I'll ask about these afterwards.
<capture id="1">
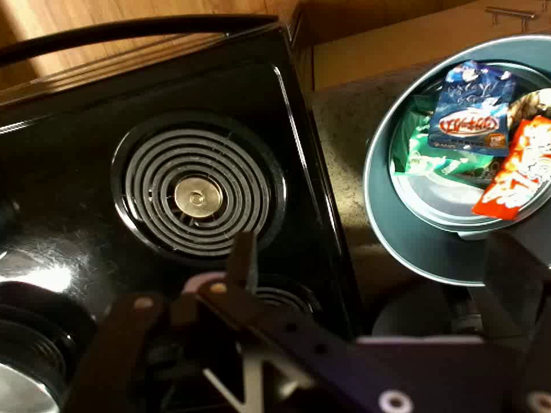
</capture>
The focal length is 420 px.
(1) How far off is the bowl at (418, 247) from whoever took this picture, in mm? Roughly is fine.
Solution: ~545 millimetres
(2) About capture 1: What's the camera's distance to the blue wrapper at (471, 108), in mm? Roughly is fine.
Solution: ~458 millimetres
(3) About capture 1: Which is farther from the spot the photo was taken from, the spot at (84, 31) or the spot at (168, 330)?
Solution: the spot at (84, 31)
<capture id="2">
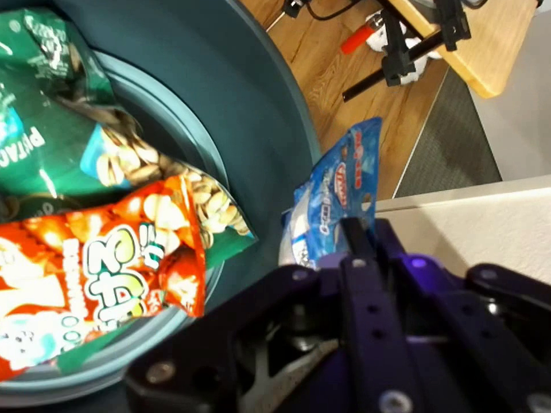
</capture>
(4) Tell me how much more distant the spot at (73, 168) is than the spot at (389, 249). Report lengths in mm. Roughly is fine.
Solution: ~92 millimetres
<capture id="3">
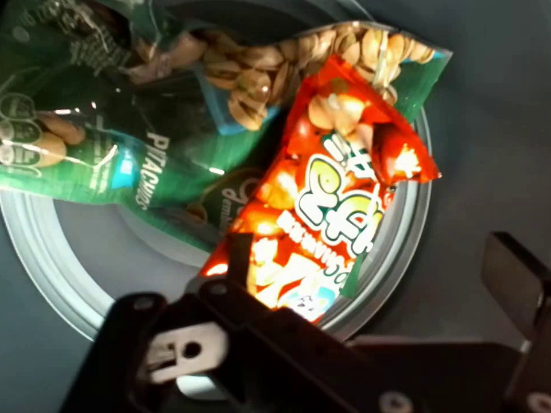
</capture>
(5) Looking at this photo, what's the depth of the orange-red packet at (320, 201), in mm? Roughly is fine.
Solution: ~186 millimetres
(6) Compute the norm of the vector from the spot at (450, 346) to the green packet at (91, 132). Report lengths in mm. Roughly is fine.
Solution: ~159 millimetres
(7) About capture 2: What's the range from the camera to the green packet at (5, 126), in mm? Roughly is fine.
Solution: ~232 millimetres
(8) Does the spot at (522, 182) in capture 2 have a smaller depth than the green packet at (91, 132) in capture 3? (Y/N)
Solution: N
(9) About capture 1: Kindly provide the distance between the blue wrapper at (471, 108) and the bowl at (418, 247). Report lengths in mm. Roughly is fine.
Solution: ~186 millimetres
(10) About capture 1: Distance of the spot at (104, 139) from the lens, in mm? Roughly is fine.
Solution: ~534 millimetres
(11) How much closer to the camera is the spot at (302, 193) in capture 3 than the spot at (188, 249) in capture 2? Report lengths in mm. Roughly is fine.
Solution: 91 millimetres
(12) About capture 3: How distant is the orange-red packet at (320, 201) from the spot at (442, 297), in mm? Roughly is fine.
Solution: ~87 millimetres
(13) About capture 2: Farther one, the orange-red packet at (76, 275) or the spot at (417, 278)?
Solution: the orange-red packet at (76, 275)
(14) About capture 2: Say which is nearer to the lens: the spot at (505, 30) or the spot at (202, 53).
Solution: the spot at (202, 53)
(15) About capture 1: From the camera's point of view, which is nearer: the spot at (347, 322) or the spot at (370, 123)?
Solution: the spot at (370, 123)
